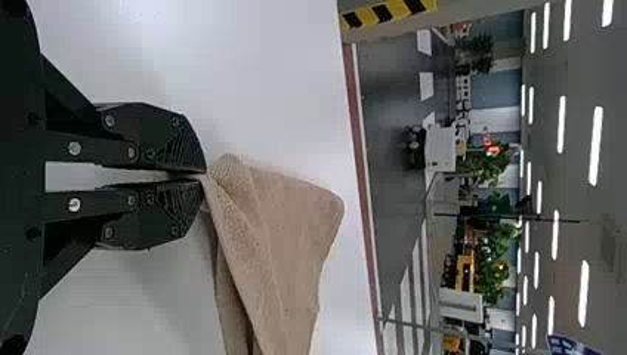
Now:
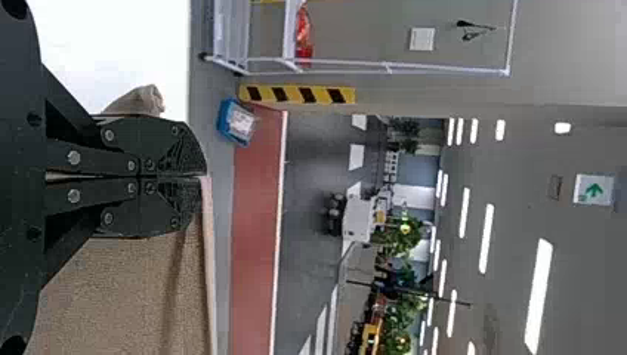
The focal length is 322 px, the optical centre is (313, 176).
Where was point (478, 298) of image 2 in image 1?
[590, 212]
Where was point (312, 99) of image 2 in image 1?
[389, 16]
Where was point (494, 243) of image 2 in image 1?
[607, 149]
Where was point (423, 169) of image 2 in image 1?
[502, 87]
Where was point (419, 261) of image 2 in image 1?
[508, 187]
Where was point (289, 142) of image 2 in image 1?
[361, 77]
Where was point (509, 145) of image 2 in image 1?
[619, 30]
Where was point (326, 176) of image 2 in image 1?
[400, 110]
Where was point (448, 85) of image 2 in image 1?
out of view
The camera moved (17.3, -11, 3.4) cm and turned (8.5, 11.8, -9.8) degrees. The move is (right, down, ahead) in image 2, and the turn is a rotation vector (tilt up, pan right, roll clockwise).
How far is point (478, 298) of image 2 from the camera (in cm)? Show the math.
Match in image 1: (590, 212)
Lens distortion: small
With the camera's turn undone = (590, 212) rotated by (-8.5, -11.8, 9.8) degrees = (486, 290)
Shift in x = 486 - 478 = 8 px, too small to triangulate
Depth ≈ 588.8 cm
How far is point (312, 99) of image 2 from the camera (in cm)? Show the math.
Match in image 1: (389, 16)
Lens distortion: small
With the camera's turn undone = (389, 16) rotated by (-8.5, -11.8, 9.8) degrees = (339, 84)
Shift in x = 339 - 312 = 27 px
Pixels from centre = 339 - 313 = 26 px
Depth = (focal length * move right - pixels from centre * move ahead) / shift = (322 * 17.3 - 26 * 3.4) / 27 = (5570.6 - 88.4) / 27 = 5482.2 / 27 = 203.0 cm
